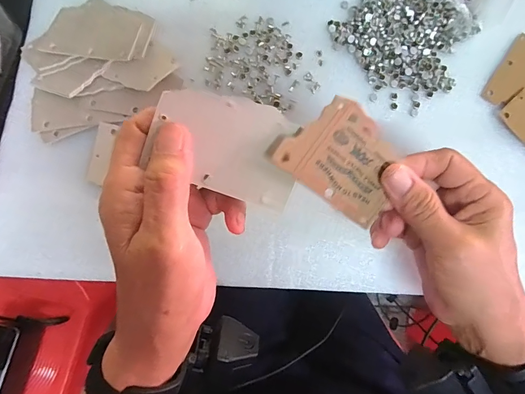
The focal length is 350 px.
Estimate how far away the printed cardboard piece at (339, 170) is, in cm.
20.8
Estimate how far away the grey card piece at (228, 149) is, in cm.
19.7
